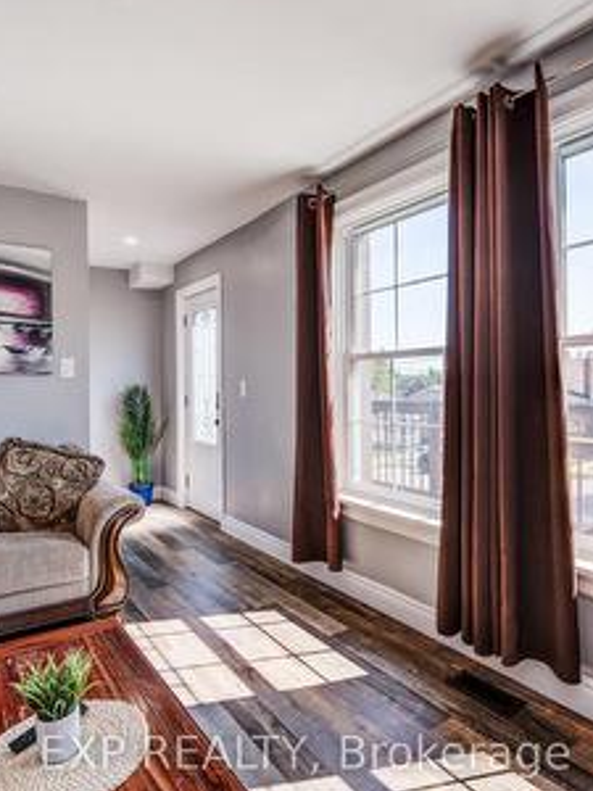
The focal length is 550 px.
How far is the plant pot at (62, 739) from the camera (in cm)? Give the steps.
Opposite edges: (81, 706), (45, 765)
True span ≈ 14.8 cm
Span in pixels = √((81 − 45)² + (765 − 706)²) = 69 px
Distance = focal length × true span ÷ span in pixels = 550 × 14.8 ÷ 69 = 118.0 cm
